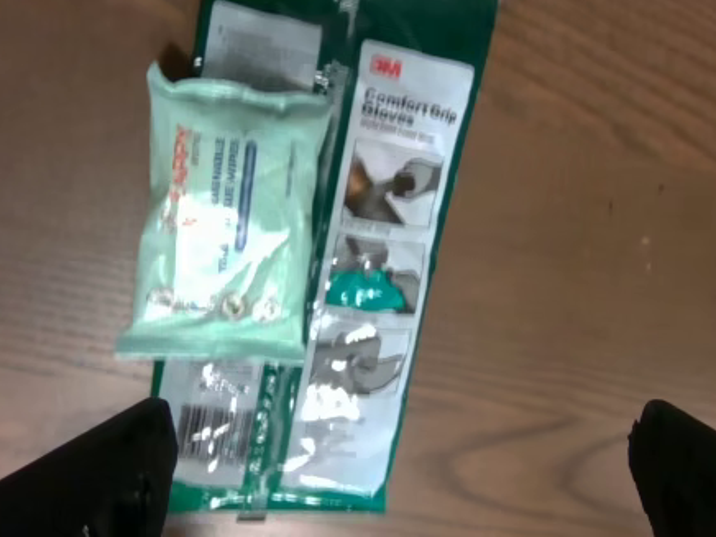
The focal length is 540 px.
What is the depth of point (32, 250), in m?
0.244
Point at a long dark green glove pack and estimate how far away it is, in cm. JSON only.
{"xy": [357, 25], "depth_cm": 25.0}
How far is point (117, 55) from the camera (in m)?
0.236
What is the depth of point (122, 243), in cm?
25.4
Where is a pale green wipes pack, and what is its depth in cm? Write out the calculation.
Pixel: (237, 135)
Opposite edges: (210, 357), (240, 86)
Apparent size = √((240 − 210)² + (357 − 86)²) = 273 px
Physical size ≈ 12.4 cm
Distance = focal length × physical size ÷ apparent size = 540 × 12.4 ÷ 273 = 24.5 cm
